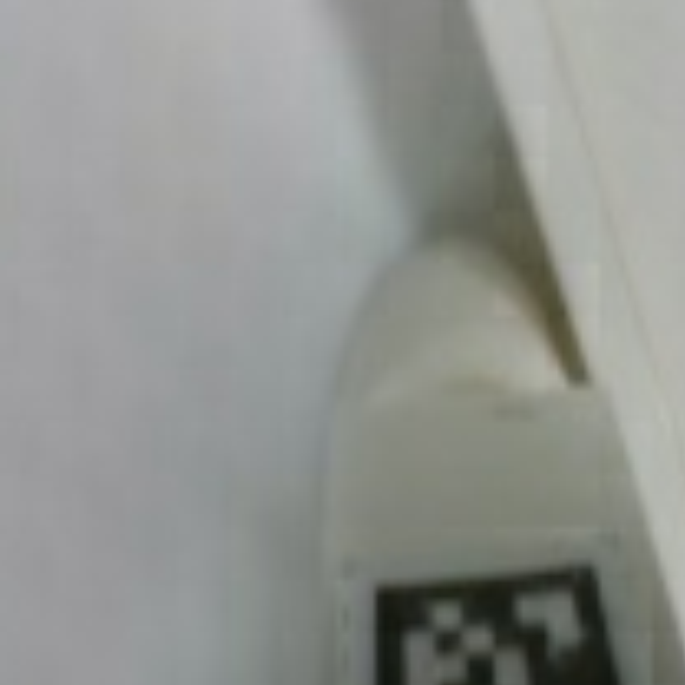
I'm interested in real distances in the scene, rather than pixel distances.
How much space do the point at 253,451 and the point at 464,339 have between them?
37 millimetres

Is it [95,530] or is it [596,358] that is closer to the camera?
[596,358]

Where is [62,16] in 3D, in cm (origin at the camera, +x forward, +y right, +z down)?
(14.3, -3.6, -2.4)

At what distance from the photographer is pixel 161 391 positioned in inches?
5.95

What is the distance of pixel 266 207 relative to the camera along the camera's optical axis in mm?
147

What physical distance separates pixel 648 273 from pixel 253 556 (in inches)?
2.53

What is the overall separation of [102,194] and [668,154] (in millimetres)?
76

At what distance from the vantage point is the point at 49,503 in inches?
6.05

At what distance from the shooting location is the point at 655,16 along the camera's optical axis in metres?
0.116

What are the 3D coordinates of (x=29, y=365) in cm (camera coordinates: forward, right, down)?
(15.1, -4.3, 0.2)

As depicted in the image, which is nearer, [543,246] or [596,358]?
[596,358]

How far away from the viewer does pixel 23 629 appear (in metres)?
0.157

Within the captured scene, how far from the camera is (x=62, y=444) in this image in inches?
6.00

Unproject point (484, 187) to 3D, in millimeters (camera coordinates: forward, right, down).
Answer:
(146, 20, -12)

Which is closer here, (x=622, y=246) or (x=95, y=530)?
(x=622, y=246)

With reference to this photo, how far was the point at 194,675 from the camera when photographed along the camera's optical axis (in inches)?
6.22

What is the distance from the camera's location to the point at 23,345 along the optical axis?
150 millimetres

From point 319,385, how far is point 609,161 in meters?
0.049

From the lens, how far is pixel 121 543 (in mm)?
155

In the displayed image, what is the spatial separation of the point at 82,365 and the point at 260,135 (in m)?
0.031

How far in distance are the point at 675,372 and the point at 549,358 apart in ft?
0.052
